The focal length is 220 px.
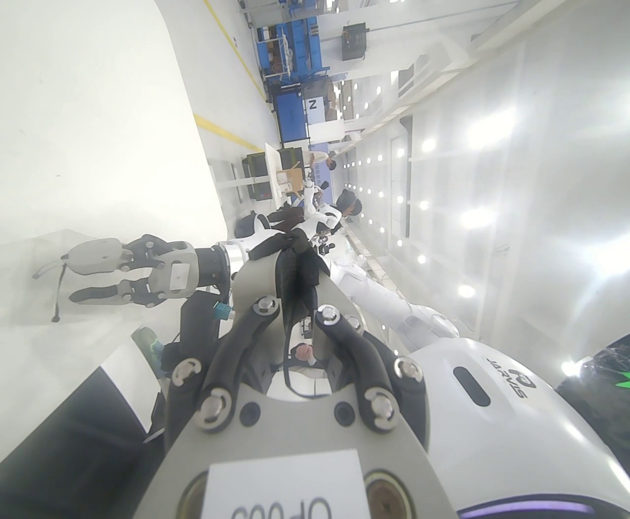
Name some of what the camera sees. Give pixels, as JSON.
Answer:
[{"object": "black zip tie", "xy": [284, 358]}]

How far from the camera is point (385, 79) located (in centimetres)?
565.5

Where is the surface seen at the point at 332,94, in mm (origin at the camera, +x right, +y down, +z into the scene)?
(774, -4294, 5760)

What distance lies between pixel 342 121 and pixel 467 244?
4.50 m

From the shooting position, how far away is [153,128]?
17.60 inches

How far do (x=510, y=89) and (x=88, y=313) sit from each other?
5.85 meters

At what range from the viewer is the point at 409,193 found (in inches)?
235.62

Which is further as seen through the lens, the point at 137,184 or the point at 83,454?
the point at 83,454

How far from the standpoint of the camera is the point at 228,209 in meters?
2.43

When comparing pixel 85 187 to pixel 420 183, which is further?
pixel 420 183

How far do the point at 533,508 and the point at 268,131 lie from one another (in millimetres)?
5826

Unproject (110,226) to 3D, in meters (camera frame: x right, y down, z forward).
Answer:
(-0.287, -0.047, 0.328)

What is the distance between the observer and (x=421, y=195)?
5.55 metres

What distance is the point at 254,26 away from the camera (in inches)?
163.79

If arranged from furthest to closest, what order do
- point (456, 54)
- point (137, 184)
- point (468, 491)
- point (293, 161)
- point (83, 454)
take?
point (456, 54) > point (293, 161) > point (83, 454) > point (137, 184) > point (468, 491)

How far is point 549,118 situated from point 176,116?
203.59 inches

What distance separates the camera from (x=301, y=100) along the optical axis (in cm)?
546.5

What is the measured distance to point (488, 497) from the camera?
27.7 centimetres
